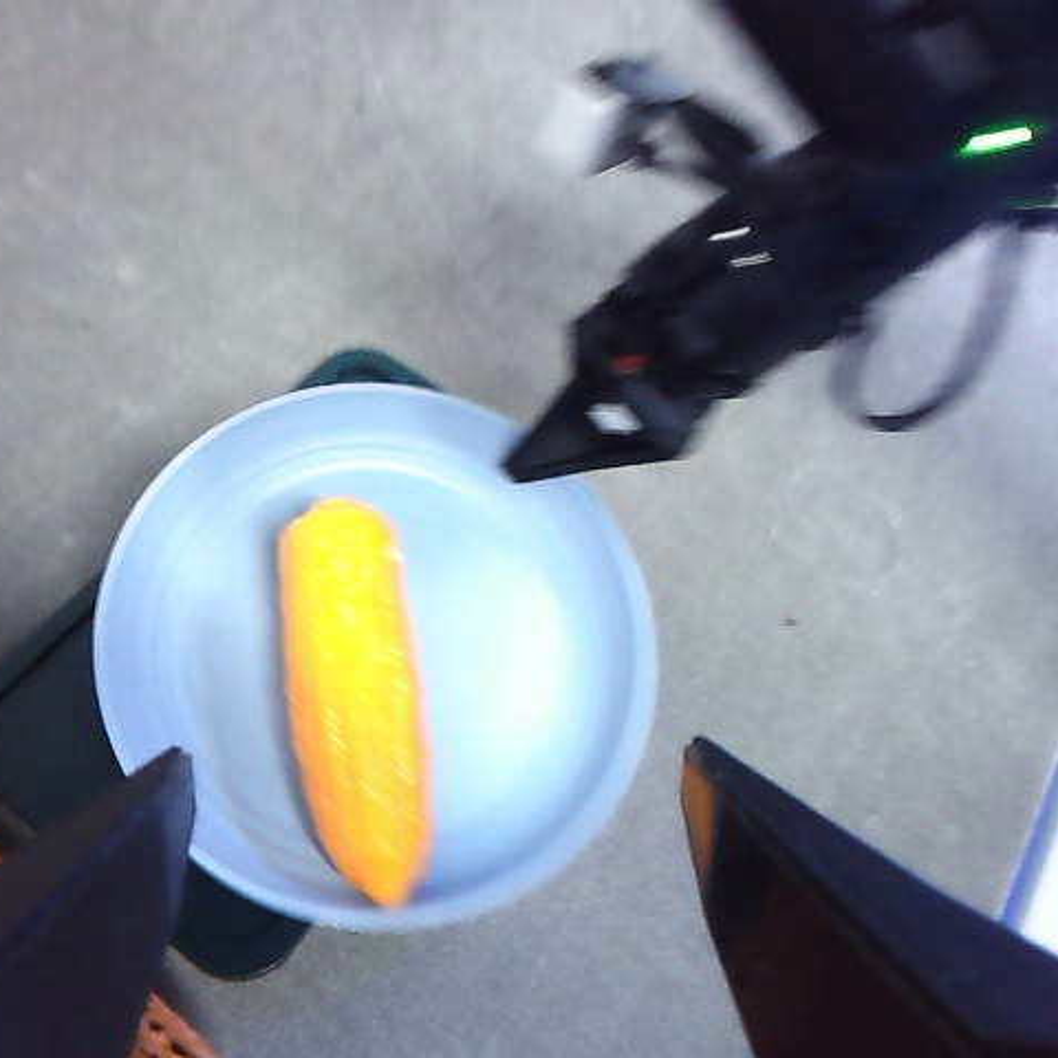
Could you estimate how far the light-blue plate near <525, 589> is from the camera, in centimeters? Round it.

40

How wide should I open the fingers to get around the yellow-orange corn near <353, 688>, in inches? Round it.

2

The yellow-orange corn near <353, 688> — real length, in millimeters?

141

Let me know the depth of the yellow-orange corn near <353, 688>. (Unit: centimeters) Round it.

34

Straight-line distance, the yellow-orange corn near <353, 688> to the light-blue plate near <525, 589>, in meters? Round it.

0.09

